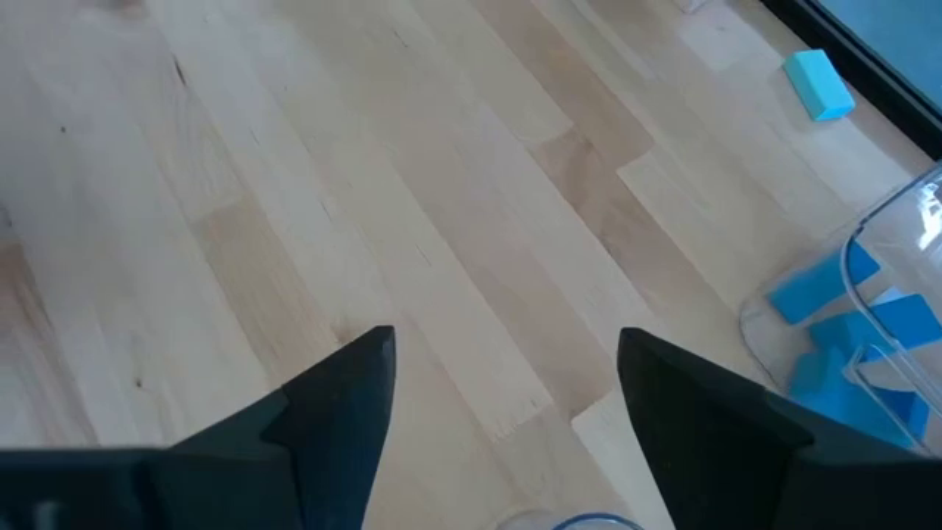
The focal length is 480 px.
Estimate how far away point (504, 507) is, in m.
0.271
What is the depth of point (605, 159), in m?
0.363
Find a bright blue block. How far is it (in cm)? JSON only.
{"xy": [826, 96], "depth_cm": 38.3}
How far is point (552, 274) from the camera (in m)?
0.325
